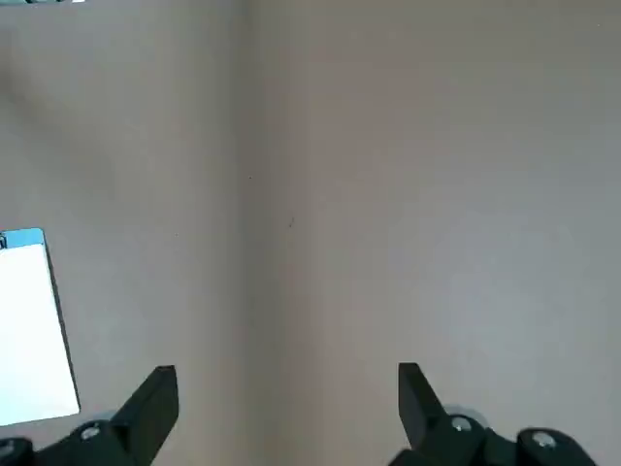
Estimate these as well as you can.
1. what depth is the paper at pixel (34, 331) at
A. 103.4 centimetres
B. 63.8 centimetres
B. 63.8 centimetres
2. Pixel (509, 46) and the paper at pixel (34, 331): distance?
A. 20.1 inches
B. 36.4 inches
B. 36.4 inches
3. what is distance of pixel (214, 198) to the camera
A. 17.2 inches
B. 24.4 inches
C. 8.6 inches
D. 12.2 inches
B. 24.4 inches
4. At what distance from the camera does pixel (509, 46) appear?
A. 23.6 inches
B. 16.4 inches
A. 23.6 inches
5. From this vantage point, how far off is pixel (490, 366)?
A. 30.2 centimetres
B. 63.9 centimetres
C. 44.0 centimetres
B. 63.9 centimetres
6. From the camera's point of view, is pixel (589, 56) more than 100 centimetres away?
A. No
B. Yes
A. No
